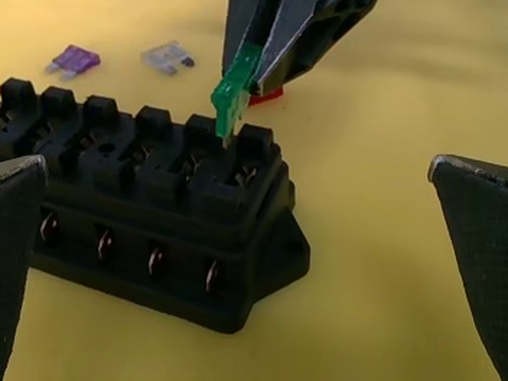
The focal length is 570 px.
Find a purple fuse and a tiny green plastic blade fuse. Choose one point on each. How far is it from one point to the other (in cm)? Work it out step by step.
Purple fuse: at (75, 59), depth ~ 24.2 cm
Tiny green plastic blade fuse: at (233, 94), depth ~ 11.9 cm
Difference across the image ~ 6.0 cm
Depth difference = 24.2 - 11.9 = 12.3 cm
Total distance = sqrt(difference across the image**2 + depth difference**2) = sqrt(6.0**2 + 12.3**2) = 13.7 cm
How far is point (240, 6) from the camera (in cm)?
13.1
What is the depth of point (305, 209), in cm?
16.0
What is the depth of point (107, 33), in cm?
26.2
